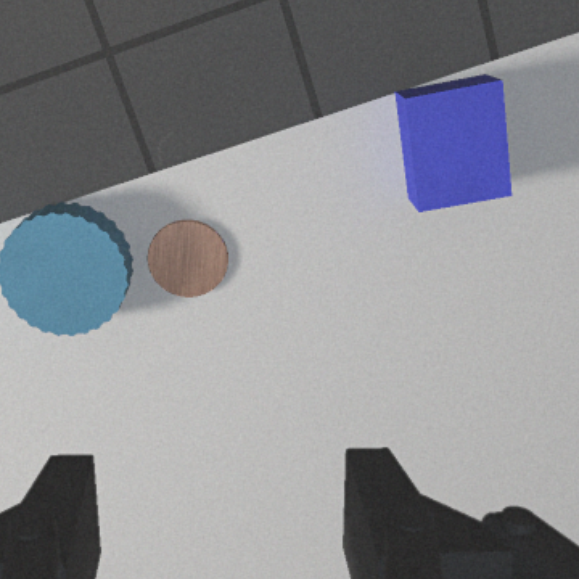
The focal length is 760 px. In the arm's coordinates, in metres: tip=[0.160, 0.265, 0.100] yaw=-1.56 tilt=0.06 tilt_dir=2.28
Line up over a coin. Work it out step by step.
Coin: at (187, 258)
Going straight down, the gripper lands at: (232, 268)
Gap right in the image ≈ -0.014 m
Gap up in the image ≈ 0.004 m
Image right, in the arm's axes = (cos(yaw), sin(yaw)) = (cos(-1.56), sin(-1.56)) = (0.011, -1.000)
Image up, in the arm's axes = (-sin(yaw), cos(yaw)) = (1.000, 0.011)
Move = gap right × image right + gap up × image up = -0.014 × (0.011, -1.000) + 0.004 × (1.000, 0.011) = (0.004, 0.014) m
Target = tip + move = (0.160, 0.265) + (0.004, 0.014) = (0.164, 0.279) m
Distance to move = √(0.004² + 0.014²) = 0.015 m
Lined up before moving (within 0.02 m)? 0.015 < 0.02, so yes
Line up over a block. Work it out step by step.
Block: at (454, 142)
Going straight down, the gripper lands at: (232, 268)
Gap right in the image ≈ 0.062 m
Gap up in the image ≈ 0.043 m
Image right, in the arm's axes = (cos(yaw), sin(yaw)) = (cos(-1.56), sin(-1.56)) = (0.011, -1.000)
Image up, in the arm's axes = (-sin(yaw), cos(yaw)) = (1.000, 0.011)
Move = gap right × image right + gap up × image up = 0.062 × (0.011, -1.000) + 0.043 × (1.000, 0.011) = (0.044, -0.062) m
Target = tip + move = (0.160, 0.265) + (0.044, -0.062) = (0.204, 0.203) m
Distance to move = √(0.044² + (-0.062)²) = 0.076 m
Lined up before moving (within 0.02 m)? 0.076 ≥ 0.02, so no
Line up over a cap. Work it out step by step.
Cap: at (65, 269)
Going straight down, the gripper lands at: (232, 268)
Gap right in the image ≈ -0.051 m
Gap up in the image ≈ 0.005 m
Image right, in the arm's axes = (cos(yaw), sin(yaw)) = (cos(-1.56), sin(-1.56)) = (0.011, -1.000)
Image up, in the arm's axes = (-sin(yaw), cos(yaw)) = (1.000, 0.011)
Move = gap right × image right + gap up × image up = -0.051 × (0.011, -1.000) + 0.005 × (1.000, 0.011) = (0.004, 0.051) m
Target = tip + move = (0.160, 0.265) + (0.004, 0.051) = (0.164, 0.316) m
Distance to move = √(0.004² + 0.051²) = 0.051 m
Lined up before moving (within 0.02 m)? 0.051 ≥ 0.02, so no
